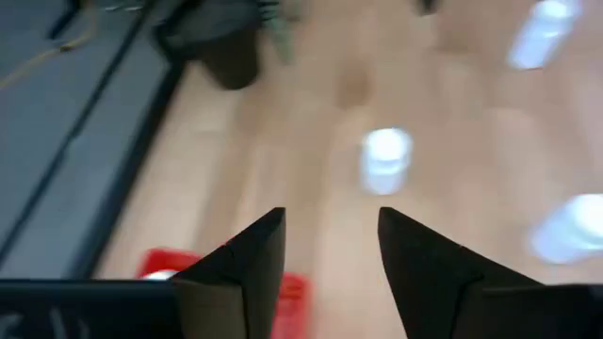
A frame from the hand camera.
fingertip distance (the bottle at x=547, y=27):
0.390 m
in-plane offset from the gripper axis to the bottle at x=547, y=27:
0.260 m right / 0.093 m up
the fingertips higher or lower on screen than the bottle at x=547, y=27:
lower
